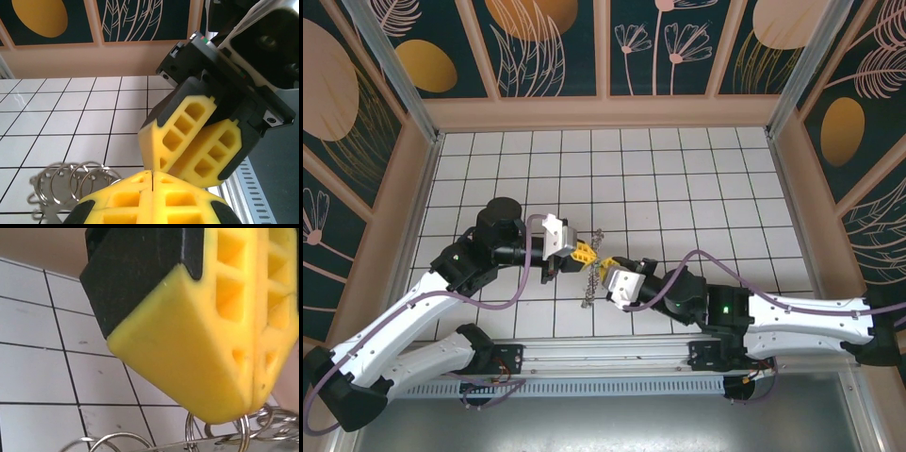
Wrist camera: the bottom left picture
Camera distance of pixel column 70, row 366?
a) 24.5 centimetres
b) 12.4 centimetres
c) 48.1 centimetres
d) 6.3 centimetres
c) 48.1 centimetres
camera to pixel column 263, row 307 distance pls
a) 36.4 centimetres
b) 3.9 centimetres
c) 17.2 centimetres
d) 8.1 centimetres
d) 8.1 centimetres
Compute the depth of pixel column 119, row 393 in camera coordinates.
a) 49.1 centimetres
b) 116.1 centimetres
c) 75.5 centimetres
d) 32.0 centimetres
a) 49.1 centimetres
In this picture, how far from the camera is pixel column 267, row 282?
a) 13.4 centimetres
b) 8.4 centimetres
b) 8.4 centimetres
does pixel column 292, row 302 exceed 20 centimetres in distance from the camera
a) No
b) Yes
a) No
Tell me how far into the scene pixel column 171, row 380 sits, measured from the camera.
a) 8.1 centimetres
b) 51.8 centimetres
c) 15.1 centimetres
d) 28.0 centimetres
a) 8.1 centimetres
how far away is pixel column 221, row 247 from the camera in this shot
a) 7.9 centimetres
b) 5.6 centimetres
a) 7.9 centimetres
